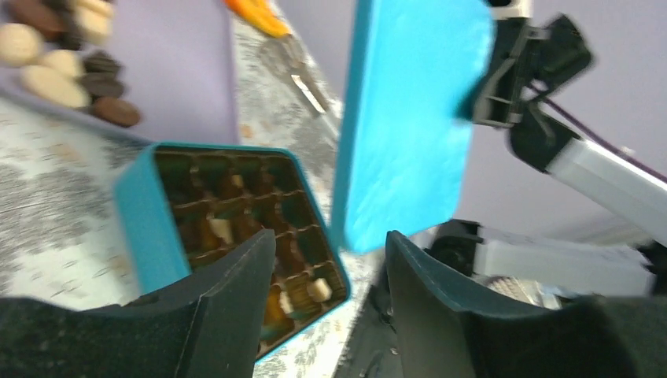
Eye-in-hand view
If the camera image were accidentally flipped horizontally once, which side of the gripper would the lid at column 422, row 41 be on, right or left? left
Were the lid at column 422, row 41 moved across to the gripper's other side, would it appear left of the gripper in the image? yes
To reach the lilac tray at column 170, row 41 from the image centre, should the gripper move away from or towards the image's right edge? away from
